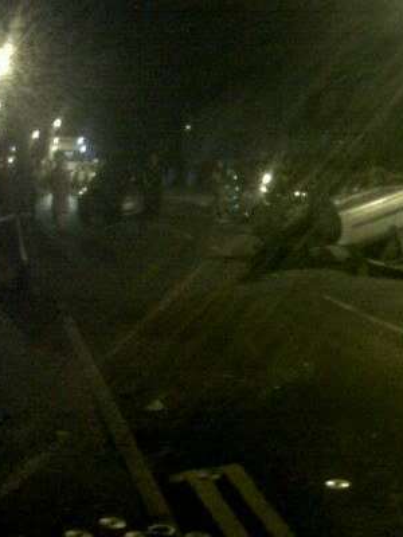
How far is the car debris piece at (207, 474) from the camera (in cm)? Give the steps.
Edge pixels: (197, 472), (220, 476)
Actual size ≈ 14.6 cm
Size in the image = √((220 − 197)² + (476 − 472)²) = 23 px
Focal length ≈ 1130 px
Distance = focal length × actual size / size in the image = 1130 × 14.6 / 23 = 717.3 cm
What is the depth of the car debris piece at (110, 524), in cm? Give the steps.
Edge pixels: (98, 523), (126, 523)
Actual size ≈ 15.3 cm
Size in the image = 126 − 98 = 28 px
Distance = focal length × actual size / size in the image = 1130 × 15.3 / 28 = 617.5 cm
